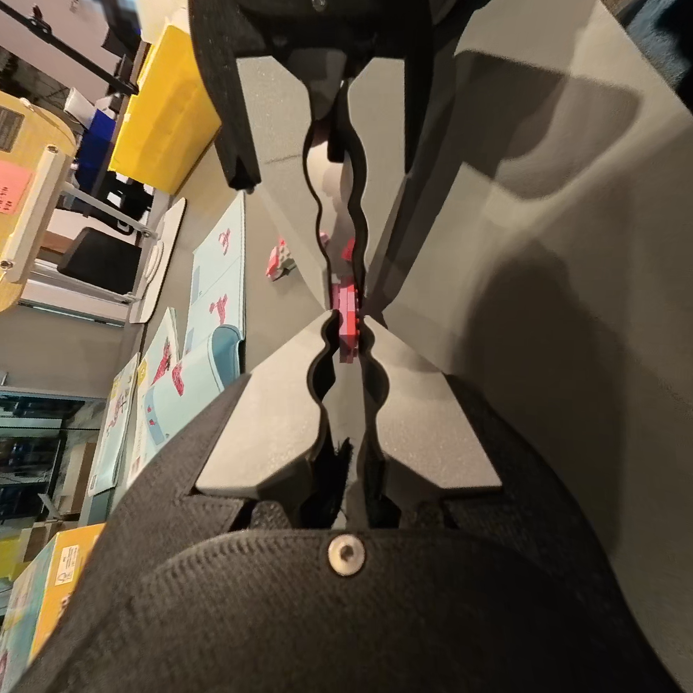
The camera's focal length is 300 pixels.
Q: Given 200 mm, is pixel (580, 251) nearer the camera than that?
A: yes
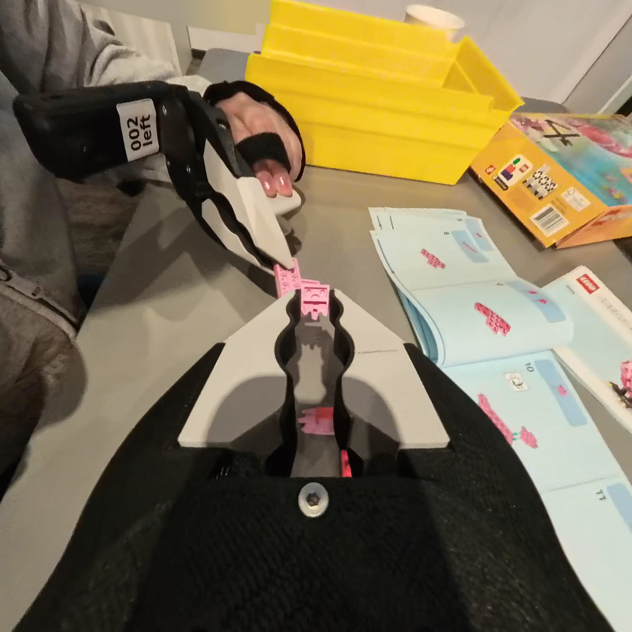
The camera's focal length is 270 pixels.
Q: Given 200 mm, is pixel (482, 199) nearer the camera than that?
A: no
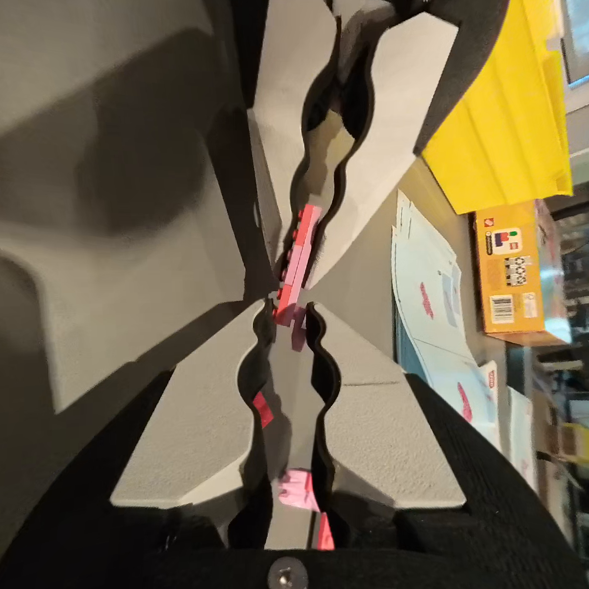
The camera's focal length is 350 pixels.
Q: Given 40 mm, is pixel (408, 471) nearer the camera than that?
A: no
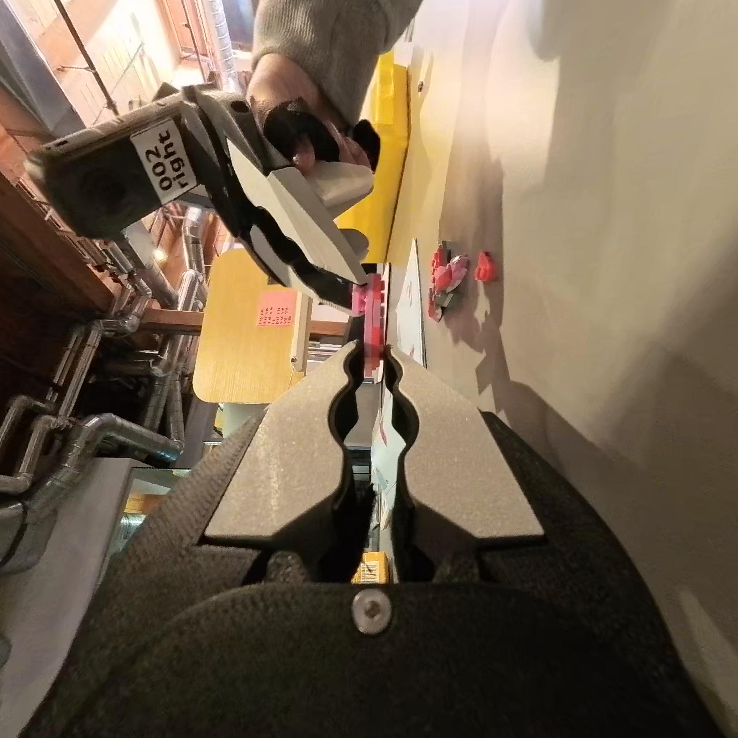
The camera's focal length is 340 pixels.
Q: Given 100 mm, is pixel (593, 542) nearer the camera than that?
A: yes
